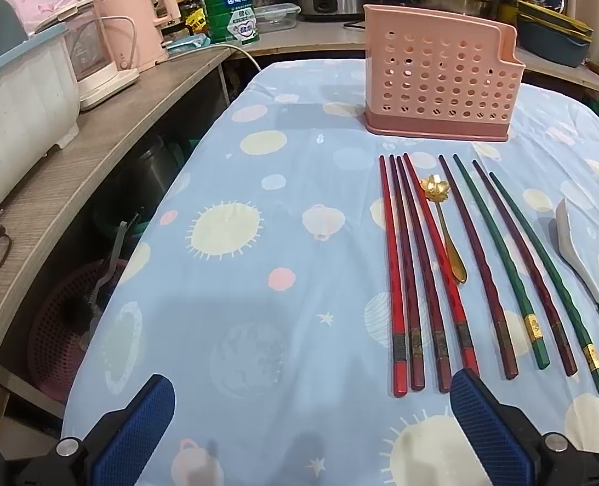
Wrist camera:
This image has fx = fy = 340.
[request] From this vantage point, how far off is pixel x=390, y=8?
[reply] Depth: 297 millimeters.
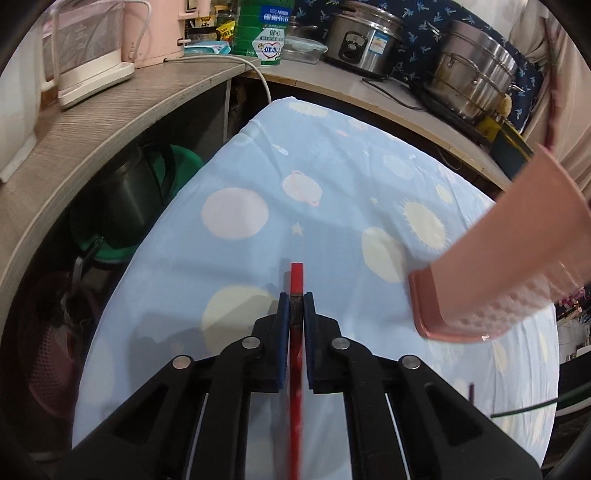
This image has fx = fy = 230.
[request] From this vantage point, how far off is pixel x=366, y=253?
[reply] Depth: 168 millimeters.
